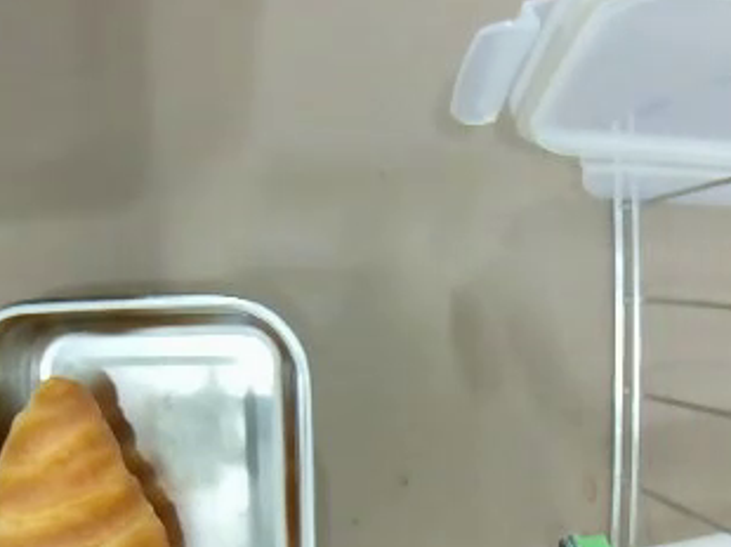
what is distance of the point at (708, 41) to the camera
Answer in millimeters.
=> 226 mm.
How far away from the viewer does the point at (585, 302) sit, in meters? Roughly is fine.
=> 0.34 m.
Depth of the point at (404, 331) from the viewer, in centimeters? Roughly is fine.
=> 34 cm.
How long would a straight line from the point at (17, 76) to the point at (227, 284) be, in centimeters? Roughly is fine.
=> 13 cm.
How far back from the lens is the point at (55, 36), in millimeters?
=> 339 mm.
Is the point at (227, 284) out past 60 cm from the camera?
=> No.
